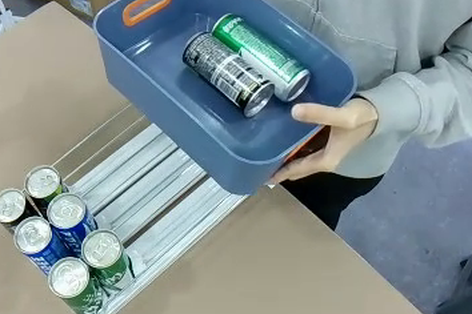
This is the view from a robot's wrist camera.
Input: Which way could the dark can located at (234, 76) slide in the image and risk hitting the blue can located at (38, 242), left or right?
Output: Left
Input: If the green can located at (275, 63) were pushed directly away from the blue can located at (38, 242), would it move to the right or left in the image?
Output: Right
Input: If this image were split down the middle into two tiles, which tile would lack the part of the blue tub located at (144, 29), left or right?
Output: Right
